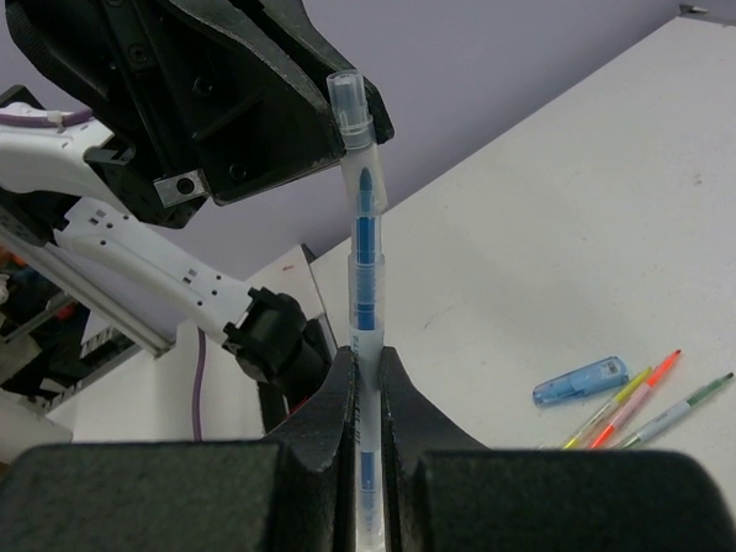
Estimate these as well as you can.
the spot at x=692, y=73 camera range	648 mm
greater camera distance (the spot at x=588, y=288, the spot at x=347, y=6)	the spot at x=347, y=6
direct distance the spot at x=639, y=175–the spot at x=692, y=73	204 mm
